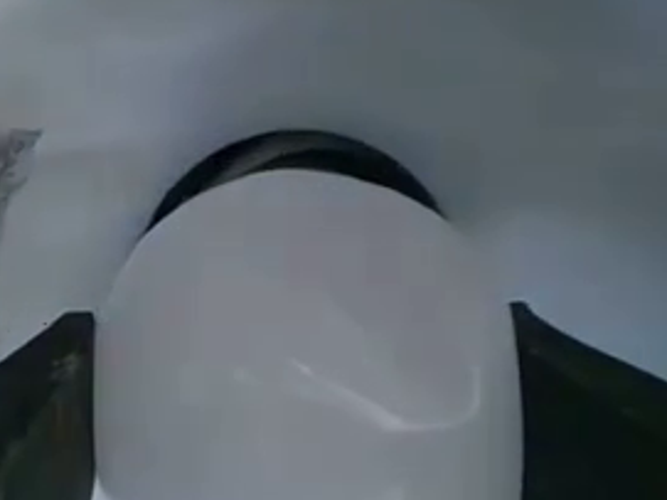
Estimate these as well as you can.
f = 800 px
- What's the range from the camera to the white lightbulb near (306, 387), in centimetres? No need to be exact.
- 9cm
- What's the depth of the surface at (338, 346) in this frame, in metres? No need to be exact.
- 0.09m
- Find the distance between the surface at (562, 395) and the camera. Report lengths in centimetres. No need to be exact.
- 9cm
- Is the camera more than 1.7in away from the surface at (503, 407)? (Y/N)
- Y
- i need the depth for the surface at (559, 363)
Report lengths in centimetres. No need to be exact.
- 9cm
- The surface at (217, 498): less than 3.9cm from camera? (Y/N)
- N
